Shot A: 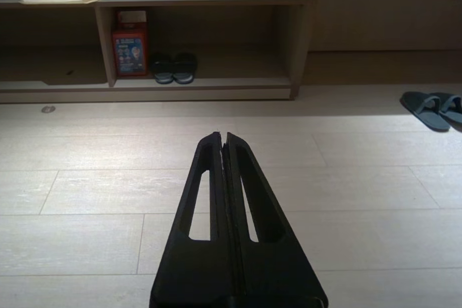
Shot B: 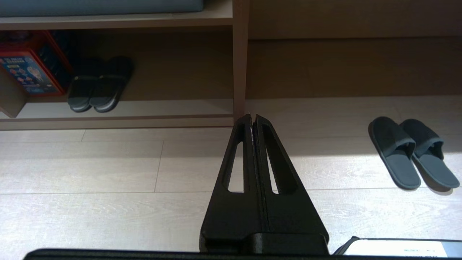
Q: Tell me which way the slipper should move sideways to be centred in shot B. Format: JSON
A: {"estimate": "left"}
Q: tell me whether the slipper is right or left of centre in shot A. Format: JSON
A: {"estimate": "right"}
